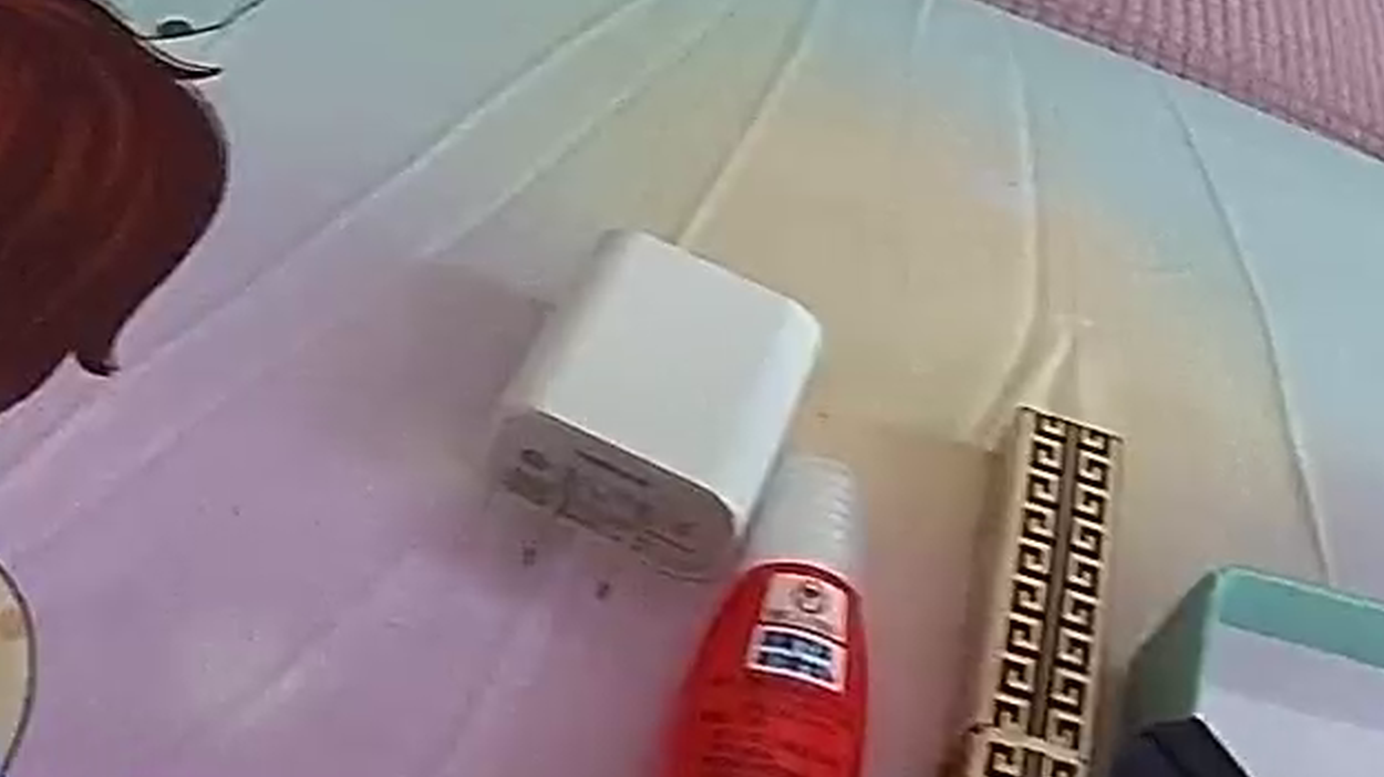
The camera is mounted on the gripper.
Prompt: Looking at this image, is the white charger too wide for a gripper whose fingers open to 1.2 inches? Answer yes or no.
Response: yes

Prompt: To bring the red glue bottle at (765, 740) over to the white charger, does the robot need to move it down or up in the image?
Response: up

